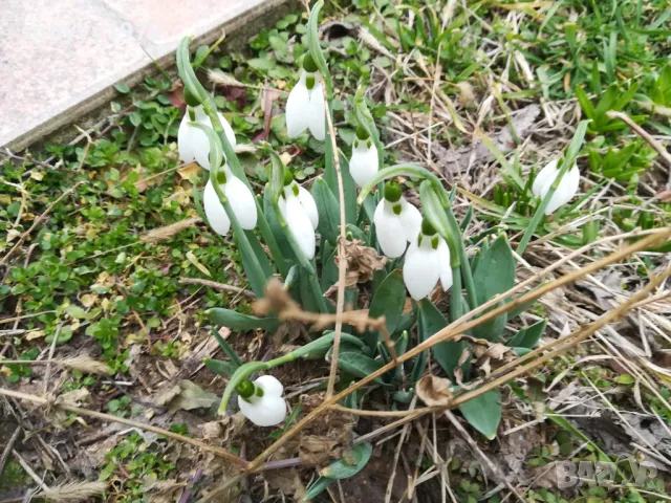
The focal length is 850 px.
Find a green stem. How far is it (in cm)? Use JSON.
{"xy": [555, 184], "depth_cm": 31.3}
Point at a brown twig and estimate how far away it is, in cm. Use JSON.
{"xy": [342, 256], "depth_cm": 28.9}
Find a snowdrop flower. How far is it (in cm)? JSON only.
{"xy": [299, 214], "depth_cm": 29.9}
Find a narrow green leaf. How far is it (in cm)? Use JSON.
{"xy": [494, 283], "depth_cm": 32.8}
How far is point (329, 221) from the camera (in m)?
0.345
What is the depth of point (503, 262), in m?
0.323
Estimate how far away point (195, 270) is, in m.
0.411
